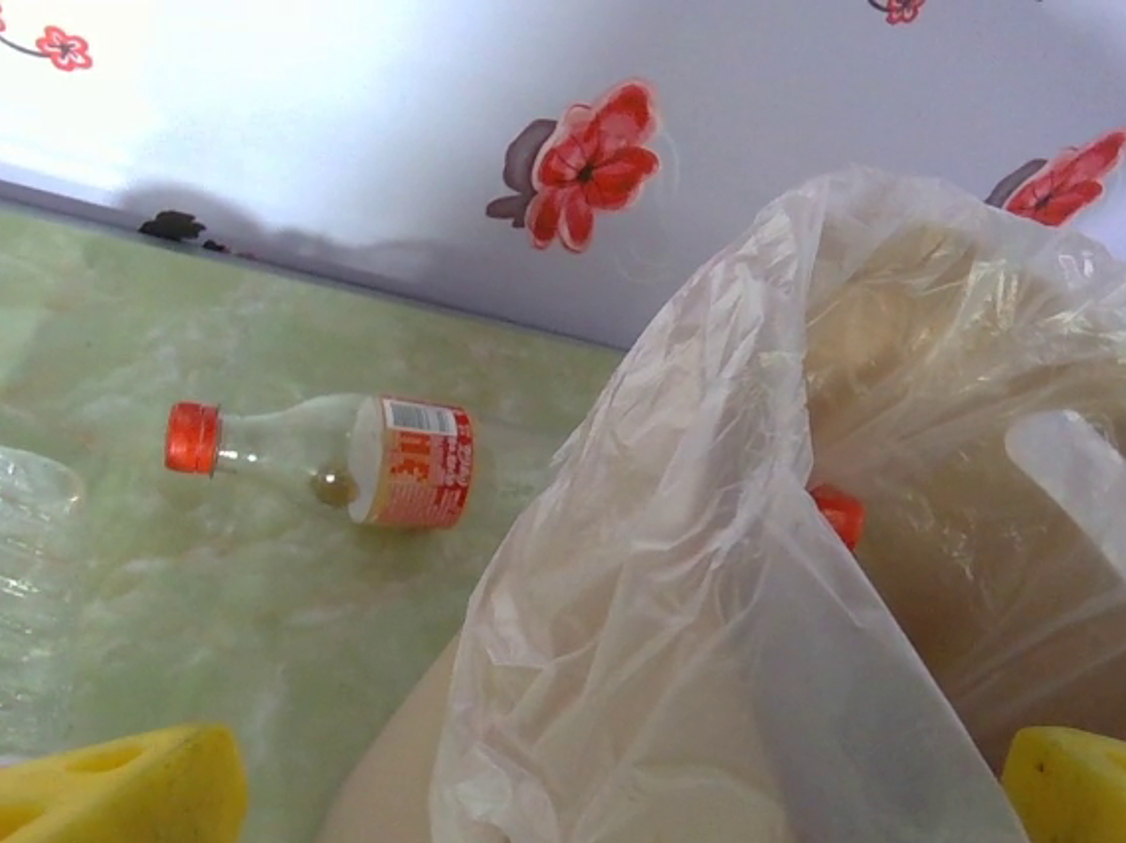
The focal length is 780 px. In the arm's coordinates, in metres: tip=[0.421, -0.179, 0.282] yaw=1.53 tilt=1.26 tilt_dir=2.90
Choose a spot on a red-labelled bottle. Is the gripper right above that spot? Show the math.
Red-labelled bottle: pixel (327, 446)
Going straight down, the gripper lands at: (620, 717)
Gap right in the image ≈ -0.028 m
Gap up in the image ≈ 0.208 m
Image right, in the arm's axes = (cos(yaw), sin(yaw)) = (cos(1.53), sin(1.53)) = (0.041, 0.999)
Image up, in the arm's axes = (-sin(yaw), cos(yaw)) = (-0.999, 0.041)
Move = gap right × image right + gap up × image up = -0.028 × (0.041, 0.999) + 0.208 × (-0.999, 0.041) = (-0.209, -0.019) m
New position = tip + move = (0.421, -0.179) + (-0.209, -0.019) = (0.212, -0.198) m
Distance to move = √((-0.209)² + (-0.019)²) = 0.210 m
Lined up (within 0.02 m)? 0.210 ≥ 0.02, so no
